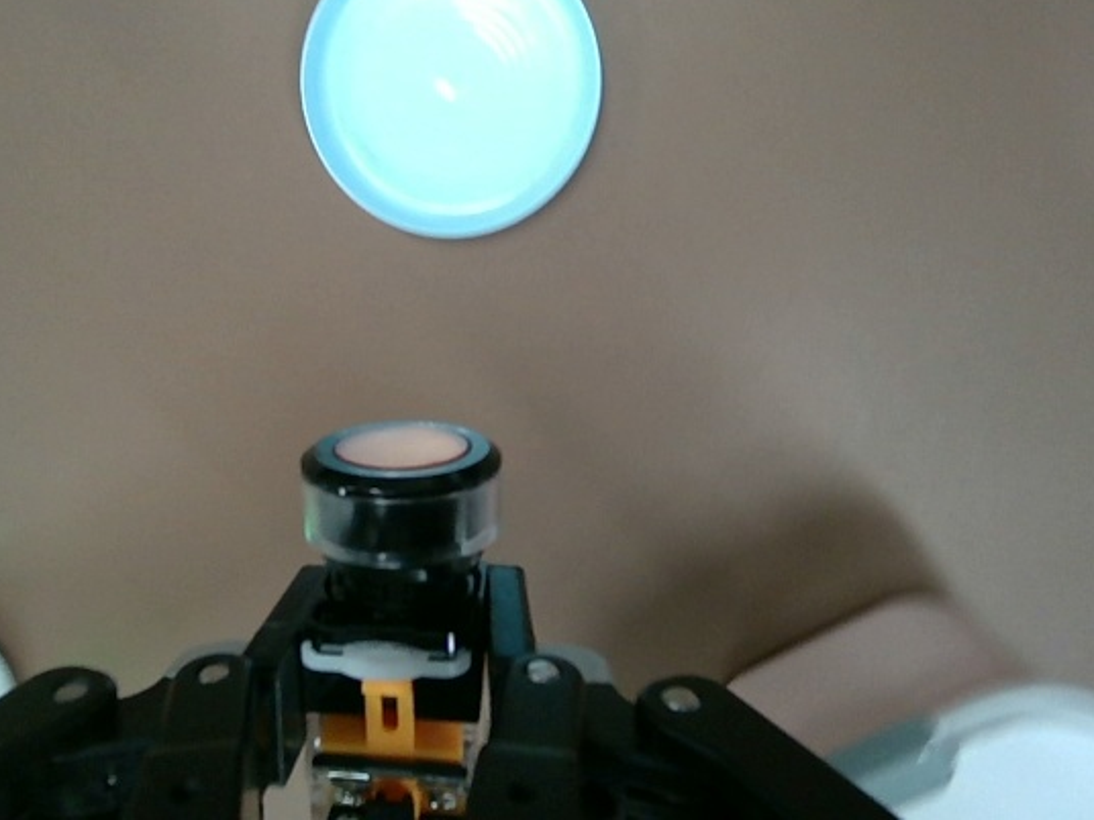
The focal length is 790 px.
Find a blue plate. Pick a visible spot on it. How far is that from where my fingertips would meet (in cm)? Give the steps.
Where the fingertips would meet: pixel (405, 638), depth ≈ 16.4 cm
Blue plate: pixel (452, 78), depth ≈ 50.1 cm
Forward = object depth − fingertip depth = 50.1 − 16.4 = 33.7 cm
Right of the fingertips ≈ 0.8 cm
Down from the fingertips ≈ -22.7 cm
Distance = √(forward² + right² + down²) = √(33.7² + 0.8² + (-22.7)²) = 40.6 cm
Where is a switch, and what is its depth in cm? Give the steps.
Location: (399, 513)
Edges: (305, 501), (496, 489)
Size in pixels = √((496 − 305)² + (501 − 489)²) = 191 px
Physical size ≈ 3.3 cm
Depth = focal length × physical size ÷ size in pixels = 790 × 3.3 ÷ 191 = 13.6 cm
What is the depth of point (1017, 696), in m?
0.409
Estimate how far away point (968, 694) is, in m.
0.422
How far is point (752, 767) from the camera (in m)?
0.095
